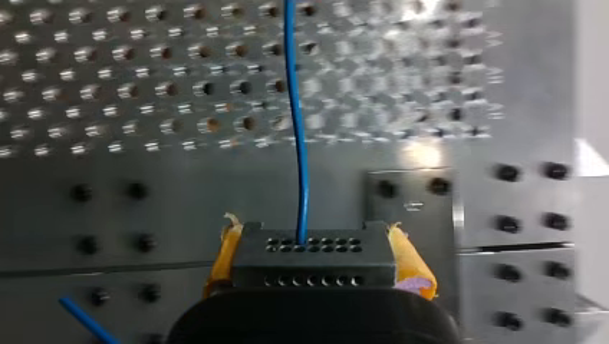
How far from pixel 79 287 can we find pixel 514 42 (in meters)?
0.282

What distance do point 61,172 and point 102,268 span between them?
58mm

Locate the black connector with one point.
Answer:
(316, 254)

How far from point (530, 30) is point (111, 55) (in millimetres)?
231

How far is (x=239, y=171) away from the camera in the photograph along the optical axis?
24.4cm

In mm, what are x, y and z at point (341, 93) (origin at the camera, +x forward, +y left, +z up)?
(241, -19, 51)

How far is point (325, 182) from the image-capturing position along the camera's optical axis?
24.7 centimetres

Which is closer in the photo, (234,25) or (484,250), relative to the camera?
(234,25)

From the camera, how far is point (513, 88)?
24.7 centimetres

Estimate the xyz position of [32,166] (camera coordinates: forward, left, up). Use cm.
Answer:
(23.7, 14.9, 0.9)

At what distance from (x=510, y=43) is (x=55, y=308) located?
298mm

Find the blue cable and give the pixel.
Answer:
[298,144]

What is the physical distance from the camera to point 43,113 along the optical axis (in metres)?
0.234

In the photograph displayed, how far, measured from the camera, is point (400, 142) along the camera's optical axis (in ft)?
0.809

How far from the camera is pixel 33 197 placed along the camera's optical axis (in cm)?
23.9

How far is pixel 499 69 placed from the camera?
245mm

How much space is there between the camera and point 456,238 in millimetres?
251
